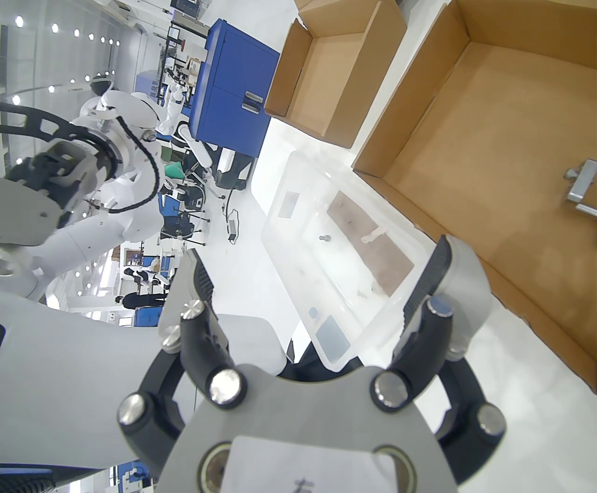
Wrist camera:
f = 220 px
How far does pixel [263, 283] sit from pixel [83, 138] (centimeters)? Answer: I'd say 201.3cm.
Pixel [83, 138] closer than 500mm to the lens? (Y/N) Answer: Y.
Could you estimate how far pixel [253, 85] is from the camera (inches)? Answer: It's roughly 51.4in from the lens.
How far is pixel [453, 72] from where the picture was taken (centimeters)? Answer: The camera is 27.3cm from pixel [453, 72].
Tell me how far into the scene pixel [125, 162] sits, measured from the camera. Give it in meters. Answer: About 0.275m.
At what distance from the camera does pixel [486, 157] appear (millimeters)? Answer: It's about 242mm away.
